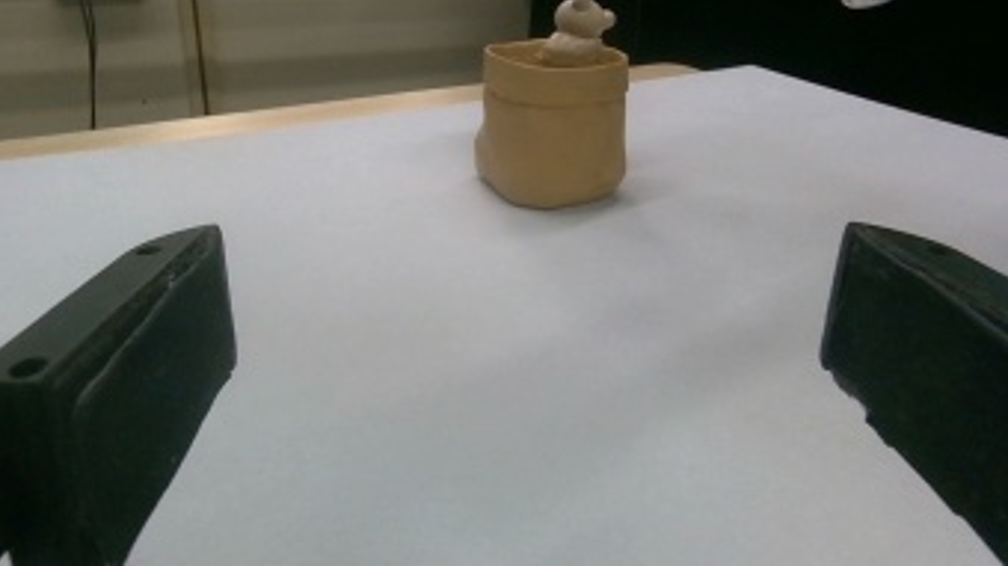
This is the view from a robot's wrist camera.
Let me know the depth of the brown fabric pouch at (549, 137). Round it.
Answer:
about 32 cm
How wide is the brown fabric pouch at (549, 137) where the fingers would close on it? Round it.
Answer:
about 7 cm
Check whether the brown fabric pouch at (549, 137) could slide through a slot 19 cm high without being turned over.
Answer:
yes
